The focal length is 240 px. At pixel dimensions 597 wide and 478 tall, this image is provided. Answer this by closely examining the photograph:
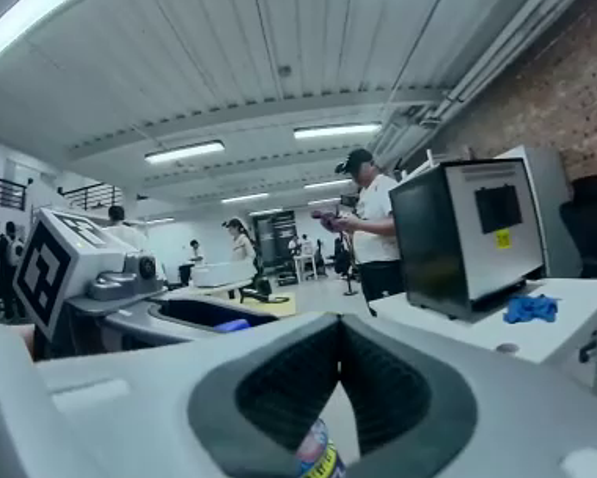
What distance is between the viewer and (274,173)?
454.8cm

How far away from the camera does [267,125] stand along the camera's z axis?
3166mm

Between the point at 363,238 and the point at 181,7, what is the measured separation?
7.270 feet

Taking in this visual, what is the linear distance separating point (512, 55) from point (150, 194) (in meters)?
6.015

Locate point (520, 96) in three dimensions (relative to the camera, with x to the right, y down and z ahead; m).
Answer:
(2.215, -1.377, 1.464)

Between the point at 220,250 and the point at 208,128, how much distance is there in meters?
2.592

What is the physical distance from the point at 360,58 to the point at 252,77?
1201mm

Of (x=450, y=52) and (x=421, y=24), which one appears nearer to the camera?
(x=421, y=24)

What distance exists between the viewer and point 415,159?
154.13 inches

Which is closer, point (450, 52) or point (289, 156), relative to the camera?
point (450, 52)

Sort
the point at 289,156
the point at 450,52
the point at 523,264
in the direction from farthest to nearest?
the point at 289,156 > the point at 450,52 > the point at 523,264

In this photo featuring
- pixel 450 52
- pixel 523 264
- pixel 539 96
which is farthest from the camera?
pixel 450 52

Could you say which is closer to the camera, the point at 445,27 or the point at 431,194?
the point at 431,194

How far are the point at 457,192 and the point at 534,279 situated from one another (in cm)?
52.8

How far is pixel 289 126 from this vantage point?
3.360 m

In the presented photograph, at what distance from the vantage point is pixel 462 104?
2.230m

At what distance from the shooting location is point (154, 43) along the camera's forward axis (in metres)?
1.530

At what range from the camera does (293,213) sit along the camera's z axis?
5443 millimetres

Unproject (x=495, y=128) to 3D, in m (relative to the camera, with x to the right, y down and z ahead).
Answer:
(2.258, -1.227, 1.953)

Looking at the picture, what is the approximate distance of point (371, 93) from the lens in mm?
2607

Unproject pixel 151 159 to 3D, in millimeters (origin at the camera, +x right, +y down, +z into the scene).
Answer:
(-2100, -1029, 3046)

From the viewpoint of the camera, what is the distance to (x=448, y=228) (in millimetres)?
597

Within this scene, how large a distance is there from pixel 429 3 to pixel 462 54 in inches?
38.28
